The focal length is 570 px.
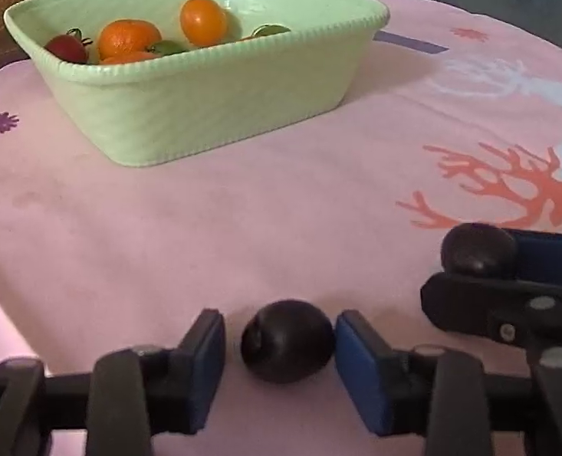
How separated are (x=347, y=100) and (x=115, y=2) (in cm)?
16.2

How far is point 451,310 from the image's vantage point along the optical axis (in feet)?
0.543

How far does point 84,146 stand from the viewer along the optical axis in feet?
0.841

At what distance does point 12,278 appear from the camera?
0.600ft

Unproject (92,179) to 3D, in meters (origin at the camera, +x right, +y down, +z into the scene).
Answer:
(-0.080, -0.020, 0.234)

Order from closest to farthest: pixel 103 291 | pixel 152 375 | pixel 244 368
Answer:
1. pixel 152 375
2. pixel 244 368
3. pixel 103 291

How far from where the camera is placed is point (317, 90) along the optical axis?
27.0 cm

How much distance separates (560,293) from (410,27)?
332 millimetres

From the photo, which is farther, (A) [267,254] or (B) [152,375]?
(A) [267,254]

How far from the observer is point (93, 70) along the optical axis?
0.638 feet

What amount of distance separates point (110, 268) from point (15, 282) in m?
0.034

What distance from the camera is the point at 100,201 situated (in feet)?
0.723

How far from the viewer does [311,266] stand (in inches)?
7.80

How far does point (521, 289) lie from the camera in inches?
5.73

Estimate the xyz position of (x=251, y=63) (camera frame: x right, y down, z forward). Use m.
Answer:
(-0.012, -0.067, 0.229)

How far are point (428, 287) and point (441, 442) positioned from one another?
10.1 centimetres

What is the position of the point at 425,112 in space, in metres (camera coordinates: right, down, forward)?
(0.078, -0.062, 0.296)

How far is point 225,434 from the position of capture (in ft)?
0.471

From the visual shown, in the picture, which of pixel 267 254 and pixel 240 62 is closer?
pixel 267 254

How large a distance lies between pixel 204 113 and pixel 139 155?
1.30 inches

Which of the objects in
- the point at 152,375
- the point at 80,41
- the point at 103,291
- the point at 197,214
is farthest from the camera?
the point at 80,41

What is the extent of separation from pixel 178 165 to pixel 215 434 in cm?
13.3

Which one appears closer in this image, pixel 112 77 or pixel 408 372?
pixel 408 372
